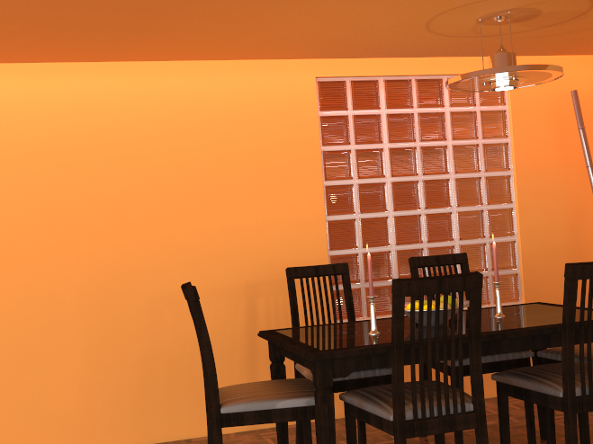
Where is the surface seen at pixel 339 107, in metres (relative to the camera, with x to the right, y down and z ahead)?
(0.22, -0.58, 4.06)

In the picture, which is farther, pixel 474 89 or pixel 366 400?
pixel 474 89

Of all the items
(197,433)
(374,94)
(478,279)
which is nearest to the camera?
(478,279)

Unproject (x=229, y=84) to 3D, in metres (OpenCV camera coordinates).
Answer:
(-0.32, -0.67, 3.88)

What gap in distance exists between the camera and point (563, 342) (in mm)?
2516

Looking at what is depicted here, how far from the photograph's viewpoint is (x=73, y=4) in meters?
2.49

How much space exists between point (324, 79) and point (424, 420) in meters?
2.12

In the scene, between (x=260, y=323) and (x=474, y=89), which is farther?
(x=260, y=323)

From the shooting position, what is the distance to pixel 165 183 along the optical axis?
3.78 meters

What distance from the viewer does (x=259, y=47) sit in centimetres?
325

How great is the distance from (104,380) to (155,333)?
316 mm

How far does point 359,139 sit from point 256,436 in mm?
1553

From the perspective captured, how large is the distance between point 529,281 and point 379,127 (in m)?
1.17

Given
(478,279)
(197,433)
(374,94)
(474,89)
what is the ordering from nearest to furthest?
(478,279), (474,89), (197,433), (374,94)

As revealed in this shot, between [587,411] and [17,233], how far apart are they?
2.49 metres

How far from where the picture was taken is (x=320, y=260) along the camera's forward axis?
3.99m

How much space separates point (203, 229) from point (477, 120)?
1.58 metres

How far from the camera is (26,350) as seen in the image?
359cm

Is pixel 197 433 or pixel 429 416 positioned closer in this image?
pixel 429 416

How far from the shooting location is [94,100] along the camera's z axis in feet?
12.1

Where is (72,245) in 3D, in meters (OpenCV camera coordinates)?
(-1.03, 0.11, 3.66)

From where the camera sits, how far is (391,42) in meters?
3.35

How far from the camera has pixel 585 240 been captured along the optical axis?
4.41 m
